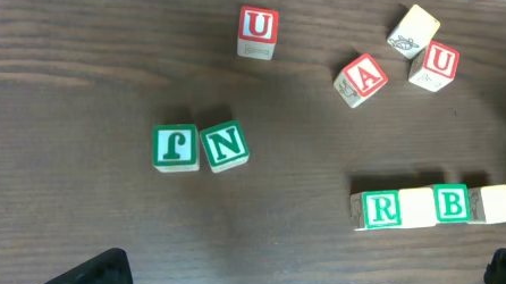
To line up the gripper with the green cube at <175, 143>, which way, left or right, should the green cube at <175, 143> be moved in the camera's view? right
If grasping right here misses the green cube at <175, 143>, should the retry be further to the left or right in the camera view? left
